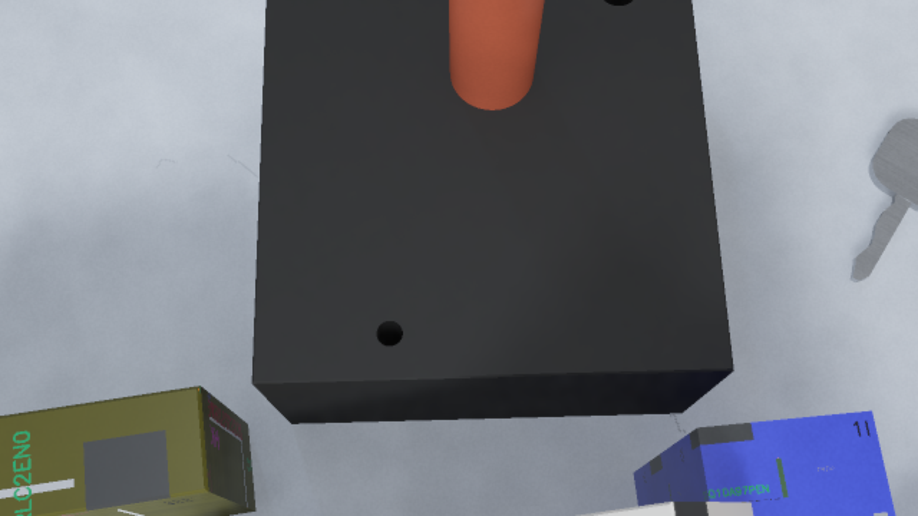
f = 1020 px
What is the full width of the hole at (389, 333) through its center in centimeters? 0.6 cm
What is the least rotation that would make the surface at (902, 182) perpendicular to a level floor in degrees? 90°
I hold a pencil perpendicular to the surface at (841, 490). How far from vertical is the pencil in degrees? 0°
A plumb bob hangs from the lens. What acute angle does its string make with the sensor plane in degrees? 72°
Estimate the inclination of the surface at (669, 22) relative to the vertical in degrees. 90°
